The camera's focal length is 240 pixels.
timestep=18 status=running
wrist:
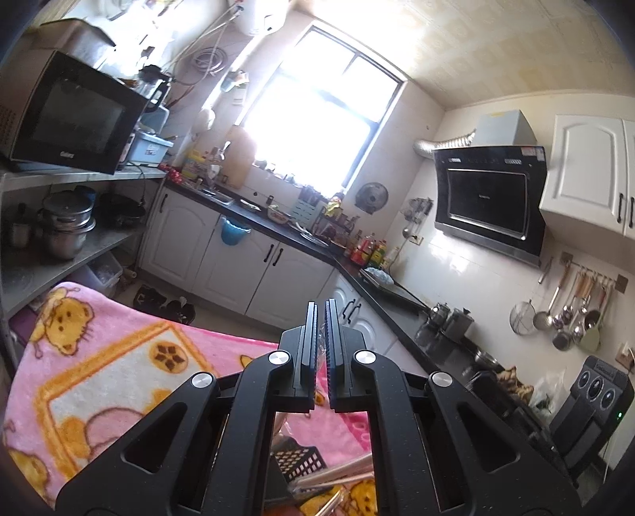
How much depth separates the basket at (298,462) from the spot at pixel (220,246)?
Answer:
Roughly 1.16 m
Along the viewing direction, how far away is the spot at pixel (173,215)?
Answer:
Roughly 1.31 m
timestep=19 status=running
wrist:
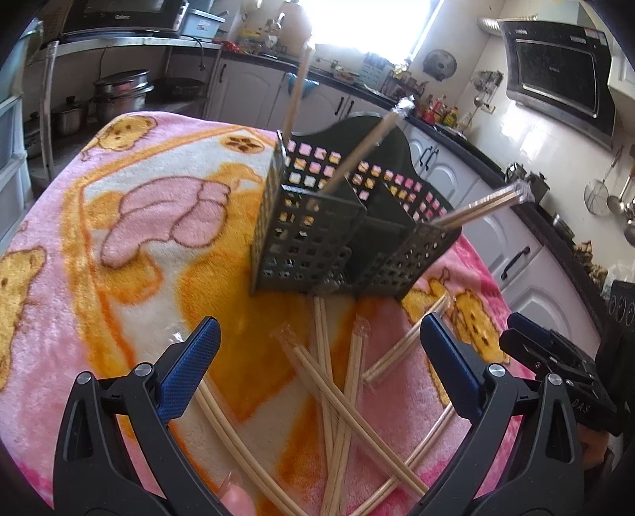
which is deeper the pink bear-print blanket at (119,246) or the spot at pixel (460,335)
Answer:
The spot at pixel (460,335)
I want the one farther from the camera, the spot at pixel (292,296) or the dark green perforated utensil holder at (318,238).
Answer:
The spot at pixel (292,296)
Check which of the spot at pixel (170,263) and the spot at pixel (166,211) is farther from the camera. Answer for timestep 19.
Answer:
The spot at pixel (166,211)
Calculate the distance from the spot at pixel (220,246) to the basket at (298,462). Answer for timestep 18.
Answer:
Roughly 1.34 m
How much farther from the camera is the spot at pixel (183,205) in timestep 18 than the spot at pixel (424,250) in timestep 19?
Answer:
1.09 m
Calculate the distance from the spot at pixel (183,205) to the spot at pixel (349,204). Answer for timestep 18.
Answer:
Roughly 1.37 m
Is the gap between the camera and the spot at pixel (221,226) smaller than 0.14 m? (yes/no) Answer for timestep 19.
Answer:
No
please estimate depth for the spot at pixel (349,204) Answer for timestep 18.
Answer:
Roughly 2.12 m
